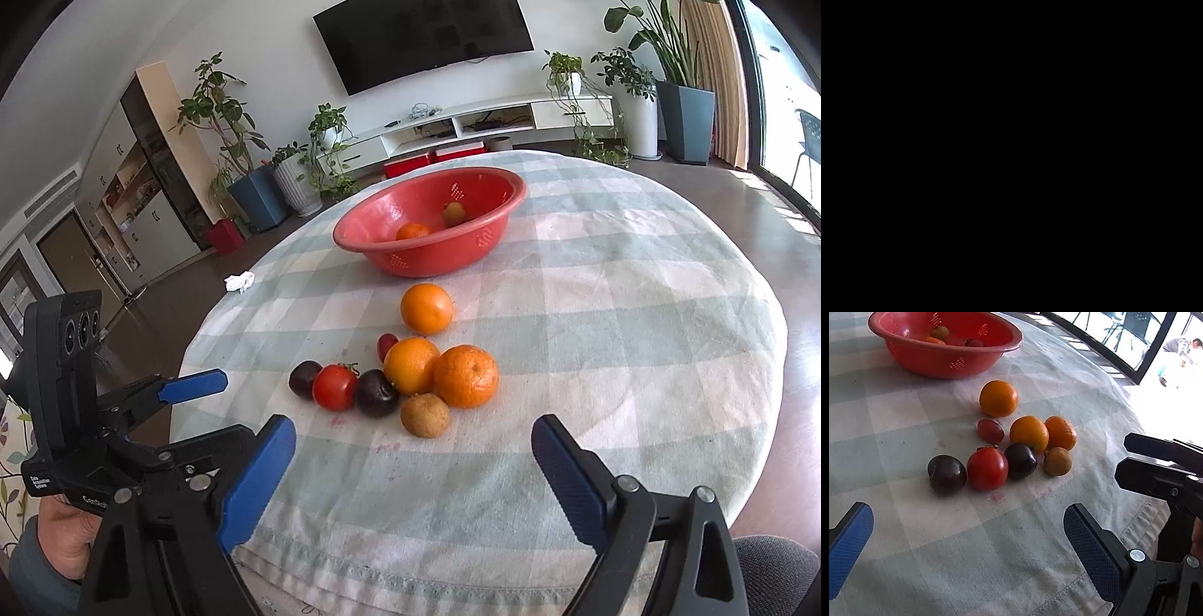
### Which of these is closer to the viewer: the red tomato at x=987, y=468 or the brownish fruit at x=1057, y=461? Reply in plain English.
Of the red tomato at x=987, y=468 and the brownish fruit at x=1057, y=461, nearest the camera position is the red tomato.

### Depth reading at the small red fruit at x=989, y=430 in mm? No need to be exact. Reply in plain English.
By my estimate, the small red fruit at x=989, y=430 is 213 mm from the camera.

### is the point at x=988, y=590 closer than 90 mm to the camera
Reply YES or NO.
NO

### what depth is the point at x=1088, y=383 at
Report lengths in mm. No need to be exact. Reply in plain English.
The depth at the point at x=1088, y=383 is 375 mm.

### I'd like the distance from the camera to the red colander bowl at x=1014, y=334. Report lengths in mm. No need to be exact. Reply in plain English.
The red colander bowl at x=1014, y=334 is at a depth of 272 mm.

